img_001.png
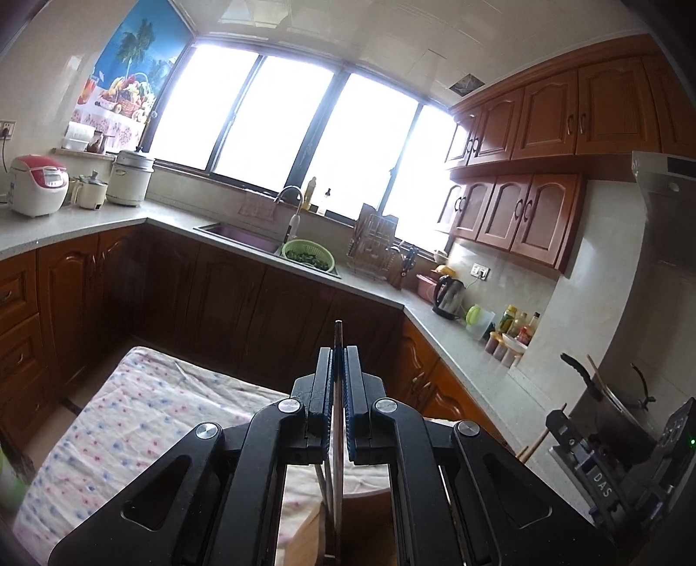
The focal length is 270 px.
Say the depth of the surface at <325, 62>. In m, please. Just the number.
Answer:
1.55
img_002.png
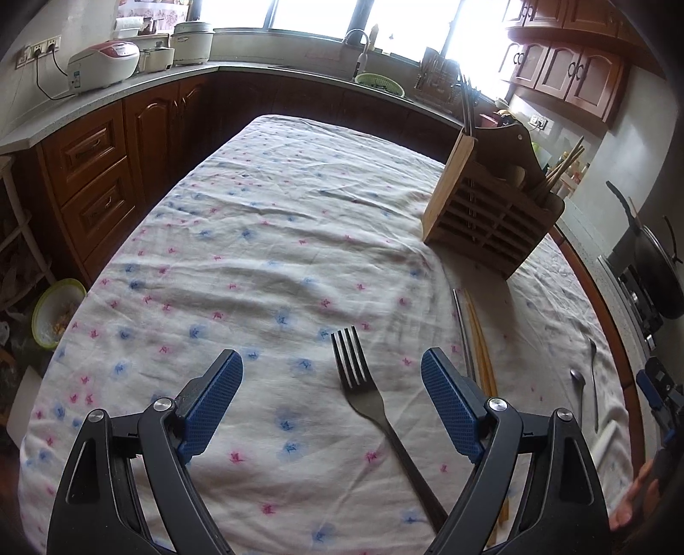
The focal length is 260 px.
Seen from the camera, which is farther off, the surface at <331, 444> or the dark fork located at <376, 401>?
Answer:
dark fork located at <376, 401>
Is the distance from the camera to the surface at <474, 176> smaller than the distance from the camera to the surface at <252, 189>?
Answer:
yes
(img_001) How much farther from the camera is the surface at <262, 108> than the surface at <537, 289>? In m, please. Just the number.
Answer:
0.57
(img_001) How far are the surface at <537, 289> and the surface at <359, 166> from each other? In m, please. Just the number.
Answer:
1.47
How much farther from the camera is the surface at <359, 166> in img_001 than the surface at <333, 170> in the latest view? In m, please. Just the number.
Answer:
1.50
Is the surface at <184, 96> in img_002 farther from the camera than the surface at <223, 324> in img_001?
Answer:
no
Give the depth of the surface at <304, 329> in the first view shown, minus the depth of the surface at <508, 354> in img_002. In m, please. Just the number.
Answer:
1.13
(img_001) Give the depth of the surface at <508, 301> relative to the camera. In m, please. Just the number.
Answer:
1.28
